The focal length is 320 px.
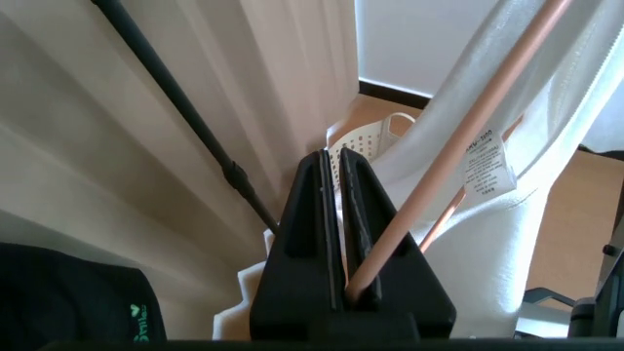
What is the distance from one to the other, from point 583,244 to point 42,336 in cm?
146.7

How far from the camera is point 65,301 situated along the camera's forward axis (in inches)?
17.66

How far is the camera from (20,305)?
0.392m

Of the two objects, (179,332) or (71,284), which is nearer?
(71,284)

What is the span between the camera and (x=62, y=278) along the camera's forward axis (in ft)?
1.511

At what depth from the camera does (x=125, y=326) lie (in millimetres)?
551

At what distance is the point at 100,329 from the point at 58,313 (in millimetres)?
85

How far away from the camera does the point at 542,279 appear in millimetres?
1049

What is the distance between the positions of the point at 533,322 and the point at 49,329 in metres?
1.009

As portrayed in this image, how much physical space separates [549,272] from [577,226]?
0.220m

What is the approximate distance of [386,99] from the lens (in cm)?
163.3

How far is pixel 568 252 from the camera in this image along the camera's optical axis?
1080 millimetres

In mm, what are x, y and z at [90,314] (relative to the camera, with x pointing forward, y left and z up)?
(483, 336, -212)

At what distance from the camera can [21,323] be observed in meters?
0.382

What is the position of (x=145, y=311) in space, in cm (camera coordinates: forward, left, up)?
(60.8, 31.5, -26.0)

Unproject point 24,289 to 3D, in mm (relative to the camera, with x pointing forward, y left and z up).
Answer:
(405, 366, -144)

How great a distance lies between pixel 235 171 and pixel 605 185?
1.410 metres

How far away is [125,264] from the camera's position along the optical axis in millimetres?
691

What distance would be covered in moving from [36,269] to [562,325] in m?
1.077
